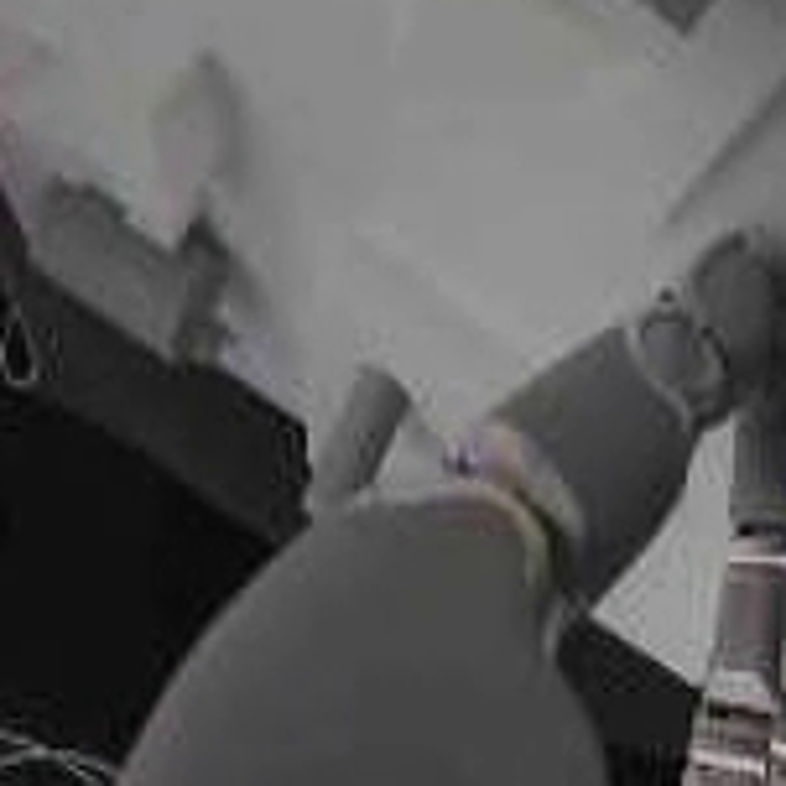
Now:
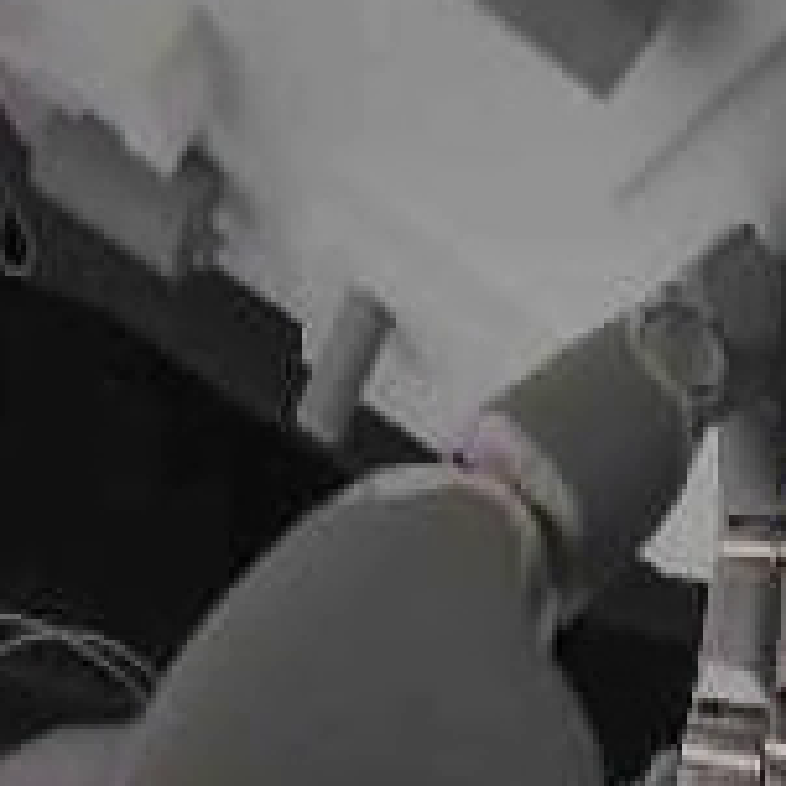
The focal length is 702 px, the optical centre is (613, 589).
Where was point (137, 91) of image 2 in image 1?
[141, 149]
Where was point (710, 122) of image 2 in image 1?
[776, 114]
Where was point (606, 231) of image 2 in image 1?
[649, 270]
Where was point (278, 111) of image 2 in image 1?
[287, 166]
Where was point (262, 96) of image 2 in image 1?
[270, 148]
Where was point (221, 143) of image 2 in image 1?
[226, 215]
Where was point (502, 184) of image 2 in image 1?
[532, 225]
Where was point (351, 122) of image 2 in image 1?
[366, 169]
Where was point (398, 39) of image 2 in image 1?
[422, 54]
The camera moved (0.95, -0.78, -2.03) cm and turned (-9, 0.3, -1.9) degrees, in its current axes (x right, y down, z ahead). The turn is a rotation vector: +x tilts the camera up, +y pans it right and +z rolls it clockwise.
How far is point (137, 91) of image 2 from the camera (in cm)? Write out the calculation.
Same point in image 1: (141, 149)
Lens distortion: too large to triangulate
Depth ≈ 12.7 cm
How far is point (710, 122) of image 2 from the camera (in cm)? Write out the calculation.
Same point in image 1: (776, 114)
Lens distortion: too large to triangulate
Depth ≈ 10.1 cm
